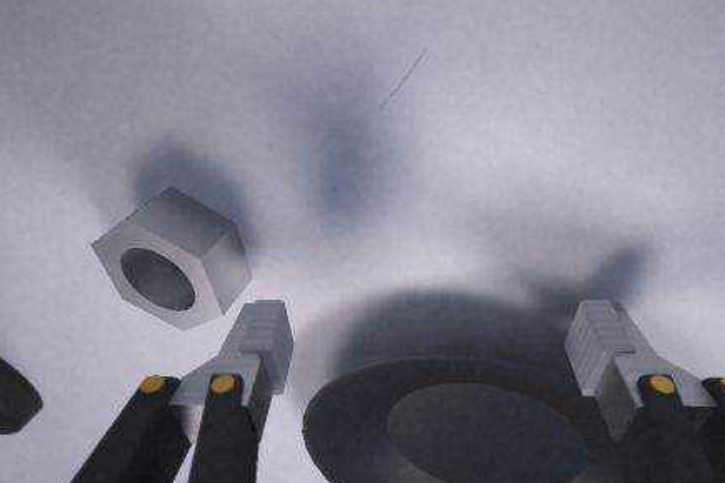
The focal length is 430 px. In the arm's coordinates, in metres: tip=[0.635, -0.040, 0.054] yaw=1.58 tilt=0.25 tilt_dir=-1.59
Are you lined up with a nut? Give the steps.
Nut: at (185, 243)
Spot straight below the gripper: (441, 282)
Offset right in the picture ≈ -0.072 m
Offset up in the picture ≈ 0.015 m
Picture right, in the arm's axes = (cos(yaw), sin(yaw)) = (cos(1.58), sin(1.58)) = (-0.009, 1.000)
Picture up, in the arm's axes = (-sin(yaw), cos(yaw)) = (-1.000, -0.009)
Move = offset right · picture right + offset up · picture up = -0.072 · (-0.009, 1.000) + 0.015 · (-1.000, -0.009) = (-0.014, -0.072) m
Target = tip + move = (0.635, -0.040) + (-0.014, -0.072) = (0.621, -0.112) m
Length of the move = √((-0.014)² + (-0.072)²) = 0.073 m
Lined up (within 0.02 m)? 0.073 ≥ 0.02, so no
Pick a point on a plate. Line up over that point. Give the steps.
Plate: at (475, 458)
Spot straight below the gripper: (441, 282)
Offset right in the picture ≈ 0.022 m
Offset up in the picture ≈ -0.090 m
Picture right, in the arm's axes = (cos(yaw), sin(yaw)) = (cos(1.58), sin(1.58)) = (-0.009, 1.000)
Picture up, in the arm's axes = (-sin(yaw), cos(yaw)) = (-1.000, -0.009)
Move = offset right · picture right + offset up · picture up = 0.022 · (-0.009, 1.000) + (-0.090) · (-1.000, -0.009) = (0.090, 0.023) m
Target = tip + move = (0.635, -0.040) + (0.090, 0.023) = (0.725, -0.017) m
Length of the move = √(0.090² + 0.023²) = 0.093 m
Lined up before moving (within 0.02 m)? 0.093 ≥ 0.02, so no
